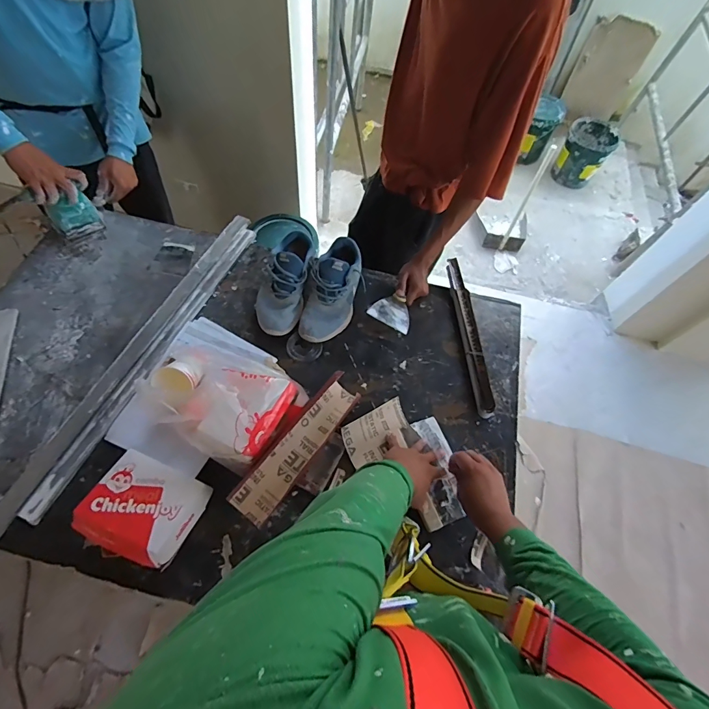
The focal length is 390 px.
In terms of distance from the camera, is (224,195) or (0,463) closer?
(0,463)

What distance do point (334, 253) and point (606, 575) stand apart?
4.767 ft

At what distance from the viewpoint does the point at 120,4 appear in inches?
36.46

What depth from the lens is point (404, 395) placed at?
0.848 m

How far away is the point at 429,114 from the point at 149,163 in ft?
3.037

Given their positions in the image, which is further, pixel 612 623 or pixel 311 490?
pixel 311 490

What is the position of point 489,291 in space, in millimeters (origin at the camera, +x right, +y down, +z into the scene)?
(677, -315, 1960)

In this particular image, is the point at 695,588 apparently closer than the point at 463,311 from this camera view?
No

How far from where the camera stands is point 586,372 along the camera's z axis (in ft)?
6.093

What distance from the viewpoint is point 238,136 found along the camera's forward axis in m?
1.503

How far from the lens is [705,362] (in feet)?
5.897

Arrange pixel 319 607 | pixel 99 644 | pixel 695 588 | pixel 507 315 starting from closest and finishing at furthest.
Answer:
pixel 319 607, pixel 507 315, pixel 99 644, pixel 695 588

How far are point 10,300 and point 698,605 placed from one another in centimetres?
226.1

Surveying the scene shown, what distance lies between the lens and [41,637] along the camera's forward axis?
125.5 centimetres

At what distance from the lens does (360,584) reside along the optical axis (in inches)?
10.54

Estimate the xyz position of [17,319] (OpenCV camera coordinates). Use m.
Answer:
(-0.746, -0.079, 0.849)

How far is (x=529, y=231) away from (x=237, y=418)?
7.522ft

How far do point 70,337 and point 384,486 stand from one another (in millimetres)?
790

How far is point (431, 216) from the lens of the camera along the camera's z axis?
1.069 meters

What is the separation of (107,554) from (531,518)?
140.6 cm

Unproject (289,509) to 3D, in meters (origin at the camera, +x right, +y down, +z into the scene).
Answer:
(-0.123, 0.290, 0.729)

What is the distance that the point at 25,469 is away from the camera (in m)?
0.713

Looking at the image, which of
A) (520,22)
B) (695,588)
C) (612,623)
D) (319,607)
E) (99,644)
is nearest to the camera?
(319,607)
